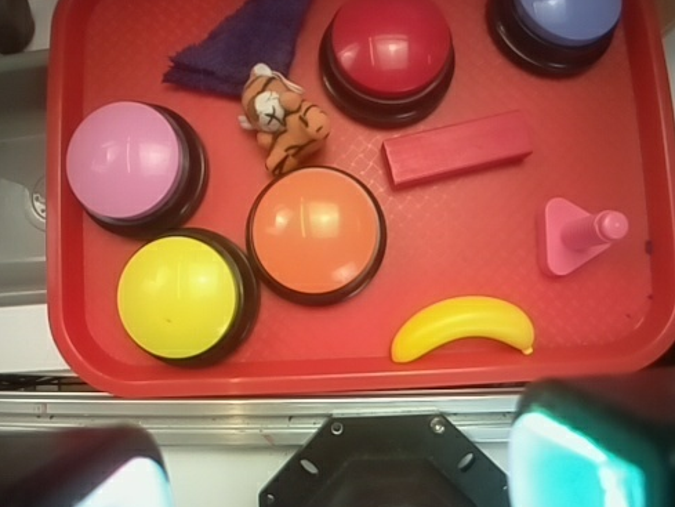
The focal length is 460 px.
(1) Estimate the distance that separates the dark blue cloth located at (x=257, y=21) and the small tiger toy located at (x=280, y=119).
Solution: About 0.074 metres.
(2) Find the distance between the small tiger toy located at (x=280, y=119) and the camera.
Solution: About 0.268 metres.
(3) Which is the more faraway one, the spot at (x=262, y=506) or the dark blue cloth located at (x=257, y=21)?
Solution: The dark blue cloth located at (x=257, y=21).
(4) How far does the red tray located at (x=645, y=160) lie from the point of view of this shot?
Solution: About 0.297 metres.
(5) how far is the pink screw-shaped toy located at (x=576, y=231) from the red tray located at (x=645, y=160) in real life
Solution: About 0.090 metres.
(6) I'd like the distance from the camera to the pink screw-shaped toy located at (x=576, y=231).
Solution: About 0.263 metres.
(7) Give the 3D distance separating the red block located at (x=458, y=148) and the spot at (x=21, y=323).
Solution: About 0.302 metres.
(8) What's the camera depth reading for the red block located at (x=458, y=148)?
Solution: About 0.286 metres.
